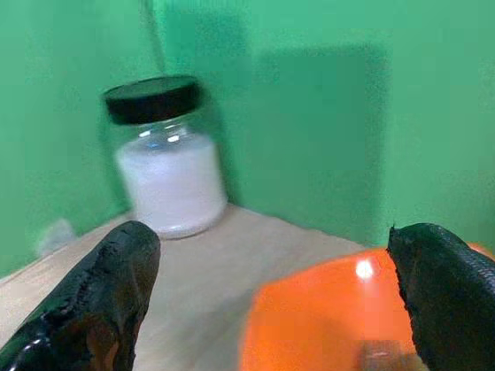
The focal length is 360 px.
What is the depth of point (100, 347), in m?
0.066
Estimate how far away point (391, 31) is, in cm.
23.9
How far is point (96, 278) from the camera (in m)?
0.069
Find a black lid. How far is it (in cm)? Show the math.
Pixel: (166, 97)
Edge pixels: (107, 108), (199, 92)
Size in the image = √((199 − 107)² + (108 − 92)²) = 93 px
Physical size ≈ 8.4 cm
Distance from the camera = focal length × physical size / size in the image = 360 × 8.4 / 93 = 32.5 cm
